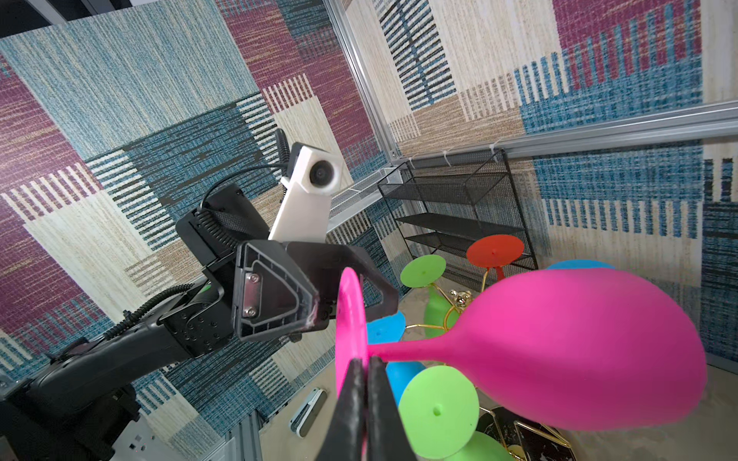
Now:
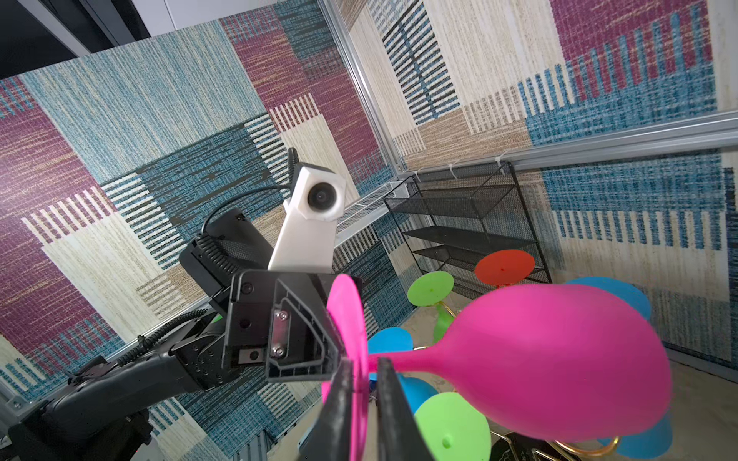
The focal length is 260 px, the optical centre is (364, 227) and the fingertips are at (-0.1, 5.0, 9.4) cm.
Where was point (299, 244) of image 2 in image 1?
[299, 217]
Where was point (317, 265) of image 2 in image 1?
[316, 237]
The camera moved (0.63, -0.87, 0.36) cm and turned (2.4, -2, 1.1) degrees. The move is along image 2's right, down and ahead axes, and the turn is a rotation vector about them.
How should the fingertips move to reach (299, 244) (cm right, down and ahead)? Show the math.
In image 1: (299, 217)
Lens distortion: small, but non-square pixels can throw off triangulation
Depth ≈ 20.3 cm
Right of the camera = (x − centre x) × depth / focal length = (299 − 364) × 20.3 / 260 = -5.1 cm
Down from the camera = (y − centre y) × depth / focal length = (244 − 227) × 20.3 / 260 = 1.3 cm
From the fingertips = (right, down, depth) − fingertips = (-5.1, 1.3, 20.3) − (-0.1, 5.0, 9.4) = (-5.0, -3.7, 10.9) cm
Would the fingertips close on that exact spot? no
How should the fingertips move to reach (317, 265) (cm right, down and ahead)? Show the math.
In image 1: (316, 237)
Lens distortion: small, but non-square pixels can throw off triangulation
Depth ≈ 21.7 cm
Right of the camera ≈ -3.9 cm
Down from the camera ≈ 3.0 cm
From the fingertips = (right, down, depth) − fingertips = (-3.9, 3.0, 21.7) − (-0.1, 5.0, 9.4) = (-3.8, -2.0, 12.3) cm
Would the fingertips close on that exact spot? no
